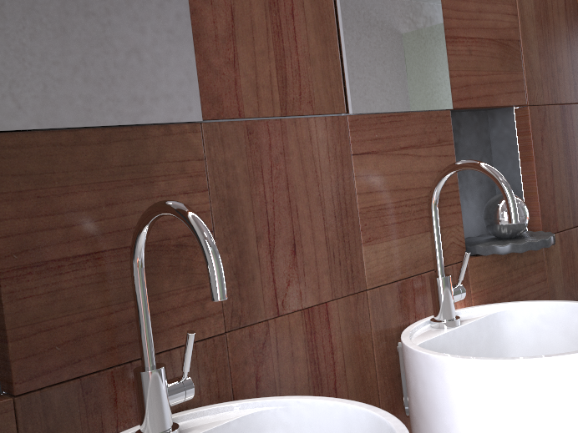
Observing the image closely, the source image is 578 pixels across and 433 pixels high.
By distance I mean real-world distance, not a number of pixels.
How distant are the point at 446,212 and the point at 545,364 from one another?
48cm

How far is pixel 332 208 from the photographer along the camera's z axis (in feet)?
4.21

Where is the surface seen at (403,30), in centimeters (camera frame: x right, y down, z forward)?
(22, -36, 142)

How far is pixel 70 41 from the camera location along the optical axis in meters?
0.97

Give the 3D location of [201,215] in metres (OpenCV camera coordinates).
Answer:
(-0.13, 0.00, 1.10)

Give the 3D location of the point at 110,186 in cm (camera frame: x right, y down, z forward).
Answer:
(-24, -4, 101)

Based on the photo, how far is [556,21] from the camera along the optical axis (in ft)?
6.03

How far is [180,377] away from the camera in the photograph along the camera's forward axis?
1.01 meters

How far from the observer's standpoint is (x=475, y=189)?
177 cm

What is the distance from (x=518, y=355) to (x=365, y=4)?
755 millimetres

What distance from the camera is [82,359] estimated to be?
975 millimetres

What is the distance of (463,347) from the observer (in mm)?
1388

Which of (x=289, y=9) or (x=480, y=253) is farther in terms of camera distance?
(x=480, y=253)

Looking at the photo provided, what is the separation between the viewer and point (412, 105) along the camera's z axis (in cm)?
143

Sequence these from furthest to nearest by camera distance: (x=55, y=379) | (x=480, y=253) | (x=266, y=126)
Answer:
(x=480, y=253) → (x=266, y=126) → (x=55, y=379)

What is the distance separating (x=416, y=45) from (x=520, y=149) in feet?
1.57

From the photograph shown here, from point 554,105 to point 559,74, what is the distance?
9cm

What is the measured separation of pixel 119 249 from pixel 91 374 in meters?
0.16

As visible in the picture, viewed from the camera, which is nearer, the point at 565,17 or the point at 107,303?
the point at 107,303

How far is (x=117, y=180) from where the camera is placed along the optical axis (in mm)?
1013

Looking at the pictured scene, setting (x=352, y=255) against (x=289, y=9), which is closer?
(x=289, y=9)

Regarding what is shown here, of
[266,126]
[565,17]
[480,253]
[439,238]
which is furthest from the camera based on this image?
[565,17]

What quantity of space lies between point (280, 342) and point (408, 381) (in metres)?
0.25
